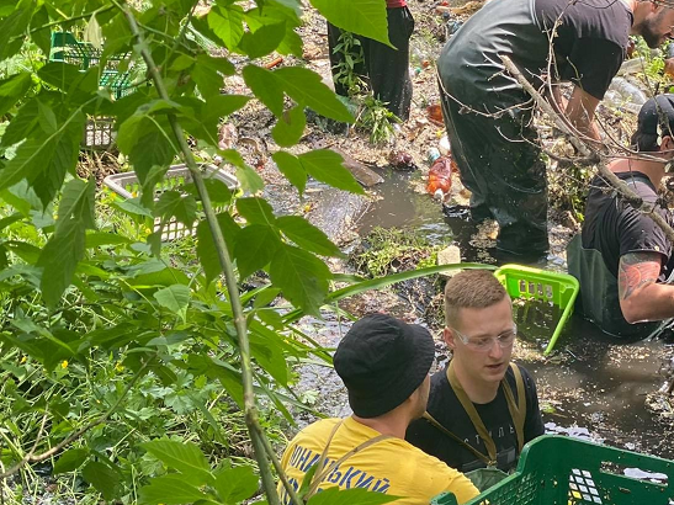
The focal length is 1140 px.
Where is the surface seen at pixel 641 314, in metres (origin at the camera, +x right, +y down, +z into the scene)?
(1.37, 0.28, 5.06)

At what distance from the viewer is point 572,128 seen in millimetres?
4455

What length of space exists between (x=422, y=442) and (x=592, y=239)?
1.90 metres

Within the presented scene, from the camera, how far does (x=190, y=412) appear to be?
4.18m

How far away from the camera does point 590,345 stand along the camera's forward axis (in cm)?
551

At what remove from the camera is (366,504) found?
1337mm

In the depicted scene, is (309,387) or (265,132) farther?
(265,132)

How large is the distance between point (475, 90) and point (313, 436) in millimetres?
3357

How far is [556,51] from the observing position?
6047mm

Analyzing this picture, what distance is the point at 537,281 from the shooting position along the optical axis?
5703 mm

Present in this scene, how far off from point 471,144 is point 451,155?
665 mm

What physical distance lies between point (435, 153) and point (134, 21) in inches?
254

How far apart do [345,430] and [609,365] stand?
2378 mm

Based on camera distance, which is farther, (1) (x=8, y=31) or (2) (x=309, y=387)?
(2) (x=309, y=387)

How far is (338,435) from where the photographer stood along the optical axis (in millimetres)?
3311

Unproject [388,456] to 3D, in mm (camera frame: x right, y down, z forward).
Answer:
(144, 566, 3136)

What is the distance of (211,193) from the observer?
1.33 meters

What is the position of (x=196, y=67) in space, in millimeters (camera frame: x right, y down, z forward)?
(-159, -211, 1324)

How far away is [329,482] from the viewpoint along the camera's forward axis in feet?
10.4

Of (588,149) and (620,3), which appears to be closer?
(588,149)

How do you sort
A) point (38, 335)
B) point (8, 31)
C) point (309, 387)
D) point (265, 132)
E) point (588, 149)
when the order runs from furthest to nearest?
1. point (265, 132)
2. point (309, 387)
3. point (588, 149)
4. point (38, 335)
5. point (8, 31)

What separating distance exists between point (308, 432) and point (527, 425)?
3.37 ft

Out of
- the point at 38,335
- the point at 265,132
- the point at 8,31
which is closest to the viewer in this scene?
the point at 8,31
